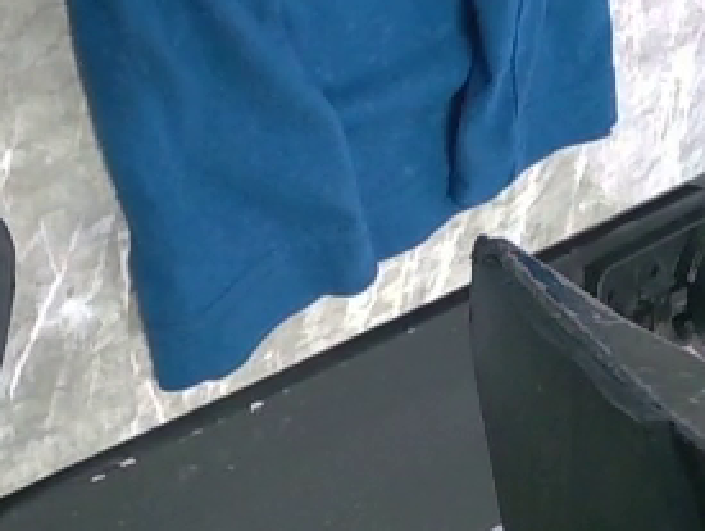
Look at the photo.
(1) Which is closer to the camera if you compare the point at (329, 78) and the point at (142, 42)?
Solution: the point at (142, 42)
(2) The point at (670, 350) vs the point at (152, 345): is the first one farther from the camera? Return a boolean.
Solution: false
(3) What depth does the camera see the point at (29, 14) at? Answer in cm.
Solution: around 26.3 centimeters
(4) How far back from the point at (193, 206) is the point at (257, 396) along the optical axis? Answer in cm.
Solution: around 5.5 centimeters
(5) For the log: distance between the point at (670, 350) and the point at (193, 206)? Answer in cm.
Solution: around 21.9 centimeters
